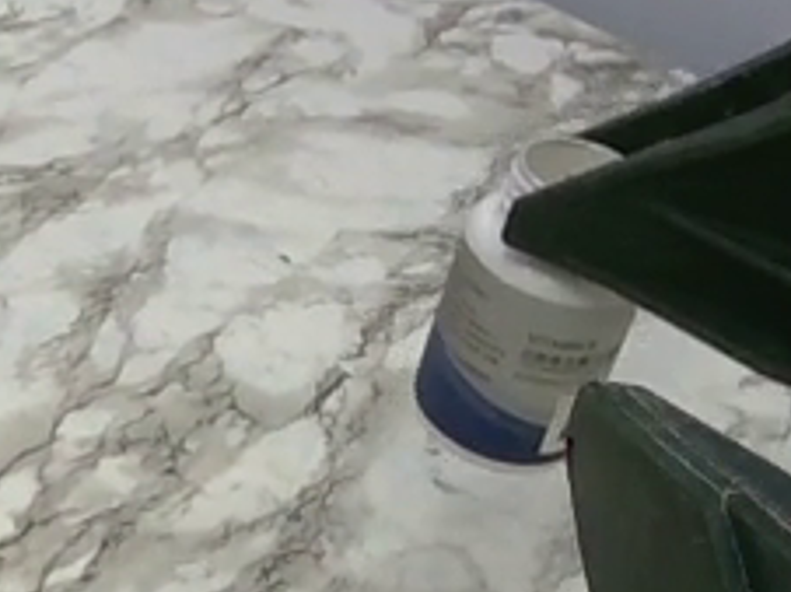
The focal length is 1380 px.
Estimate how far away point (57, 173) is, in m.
0.594
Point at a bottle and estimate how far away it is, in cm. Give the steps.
Location: (526, 331)
Edge pixels: (453, 272), (625, 330)
Apparent span = sqrt((625 - 453)^2 + (330 - 272)^2) = 182 px
Actual span: about 4.6 cm
Distance = focal length * actual span / apparent span = 1380 * 4.6 / 182 = 34.9 cm
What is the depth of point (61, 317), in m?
0.511
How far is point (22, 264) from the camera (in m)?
0.536
